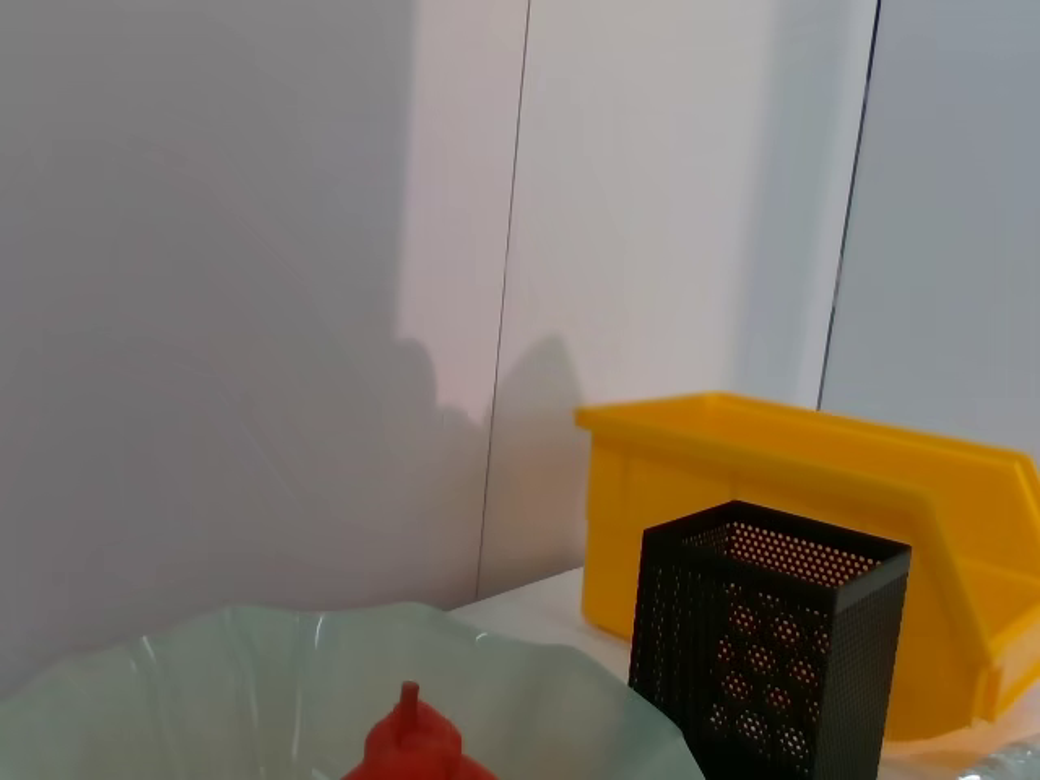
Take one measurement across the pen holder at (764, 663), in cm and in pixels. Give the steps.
True size ~ 9.2 cm
Opposite edges: (634, 629), (894, 661)
Apparent size = sqrt((894 - 634)**2 + (661 - 629)**2) = 262 px
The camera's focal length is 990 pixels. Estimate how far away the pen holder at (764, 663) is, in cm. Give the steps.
Depth = focal length * true size / apparent size = 990 * 9.2 / 262 = 34.8 cm
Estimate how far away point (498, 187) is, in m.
0.541
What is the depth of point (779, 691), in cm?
31.8
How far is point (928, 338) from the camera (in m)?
0.790
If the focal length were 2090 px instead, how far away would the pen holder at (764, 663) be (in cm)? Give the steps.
Depth = focal length * true size / apparent size = 2090 * 9.2 / 262 = 73.4 cm
